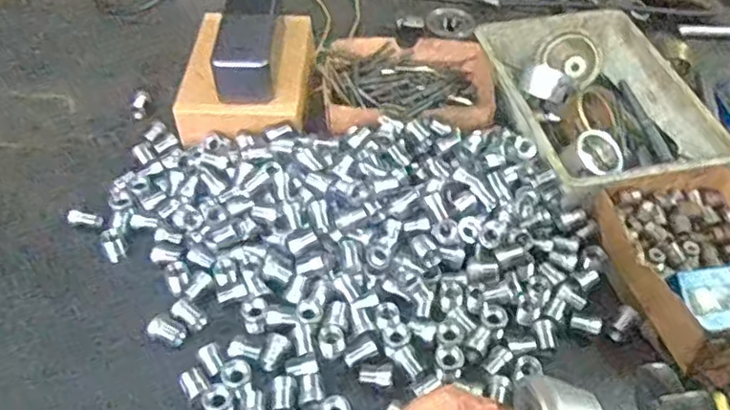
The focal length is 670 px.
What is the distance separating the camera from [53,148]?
26.77 inches

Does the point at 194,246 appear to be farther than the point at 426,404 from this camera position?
Yes

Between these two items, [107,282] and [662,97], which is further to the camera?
[662,97]

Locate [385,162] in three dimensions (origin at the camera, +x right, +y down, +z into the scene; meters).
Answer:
(0.019, -0.038, 0.599)

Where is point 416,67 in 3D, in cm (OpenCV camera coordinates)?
(5.6, -15.1, 72.7)

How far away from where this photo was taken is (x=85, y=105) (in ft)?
2.39

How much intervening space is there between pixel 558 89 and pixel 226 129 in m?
0.33

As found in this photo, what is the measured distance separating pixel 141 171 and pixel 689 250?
50.0cm

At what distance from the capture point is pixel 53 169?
2.165ft

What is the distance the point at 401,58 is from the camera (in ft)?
2.37

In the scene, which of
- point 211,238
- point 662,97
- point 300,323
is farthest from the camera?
point 662,97

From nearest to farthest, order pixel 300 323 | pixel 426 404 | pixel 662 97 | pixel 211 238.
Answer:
1. pixel 426 404
2. pixel 300 323
3. pixel 211 238
4. pixel 662 97

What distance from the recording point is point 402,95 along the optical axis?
694mm

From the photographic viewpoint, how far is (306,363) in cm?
50.0

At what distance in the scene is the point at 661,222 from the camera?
57.9cm

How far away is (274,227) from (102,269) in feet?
0.48

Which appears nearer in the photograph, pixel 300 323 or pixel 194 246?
pixel 300 323

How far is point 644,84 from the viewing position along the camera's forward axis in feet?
2.24

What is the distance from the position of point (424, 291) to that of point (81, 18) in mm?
582

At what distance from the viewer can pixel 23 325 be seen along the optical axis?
54.4 centimetres

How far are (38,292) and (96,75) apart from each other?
295 mm

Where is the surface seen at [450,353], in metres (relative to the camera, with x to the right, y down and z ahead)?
(0.064, 0.110, 0.499)

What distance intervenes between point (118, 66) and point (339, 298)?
42.4cm
